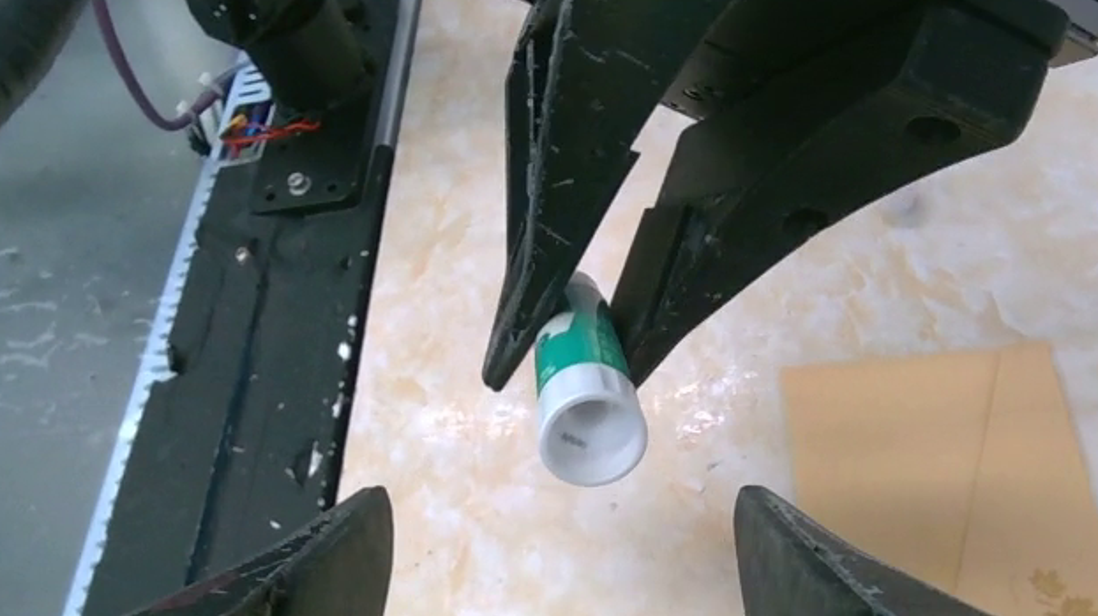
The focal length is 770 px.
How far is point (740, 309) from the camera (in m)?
0.362
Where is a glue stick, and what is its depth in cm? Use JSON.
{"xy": [592, 422], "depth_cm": 13.4}
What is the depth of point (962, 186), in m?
0.366
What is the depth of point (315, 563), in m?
0.104
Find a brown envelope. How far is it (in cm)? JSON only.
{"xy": [940, 475], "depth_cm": 30.6}
